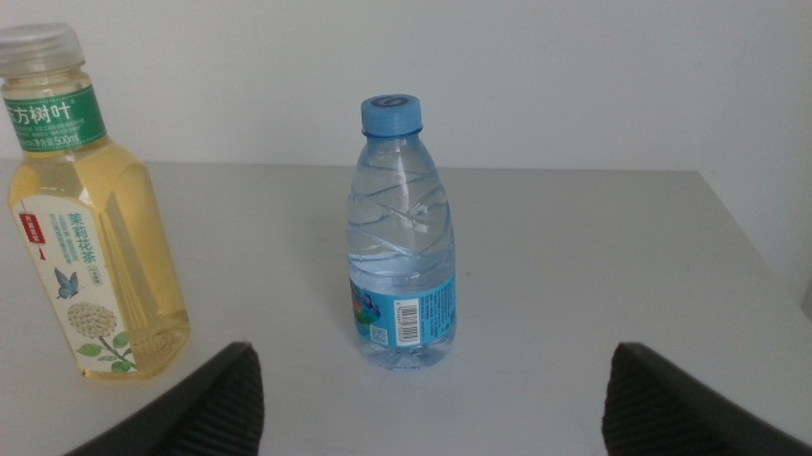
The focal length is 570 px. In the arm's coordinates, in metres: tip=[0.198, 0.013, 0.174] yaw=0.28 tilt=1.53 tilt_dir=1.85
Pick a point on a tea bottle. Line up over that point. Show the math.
Tea bottle: pixel (83, 217)
Going straight down, the gripper lands: below the picture
Offset right in the picture ≈ -0.175 m
Offset up in the picture ≈ 0.177 m
Picture right, in the arm's axes = (cos(yaw), sin(yaw)) = (cos(0.28), sin(0.28)) = (0.961, 0.276)
Picture up, in the arm's axes = (-sin(yaw), cos(yaw)) = (-0.276, 0.961)
Move = offset right * picture right + offset up * picture up = -0.175 * (0.961, 0.276) + 0.177 * (-0.276, 0.961) = (-0.217, 0.122) m
Target = tip + move = (0.198, 0.013) + (-0.217, 0.122) = (-0.019, 0.135) m
Distance to move = sqrt((-0.217)^2 + 0.122^2) = 0.249 m
Lined up before the move (within 0.02 m)? 0.249 >= 0.02, so no
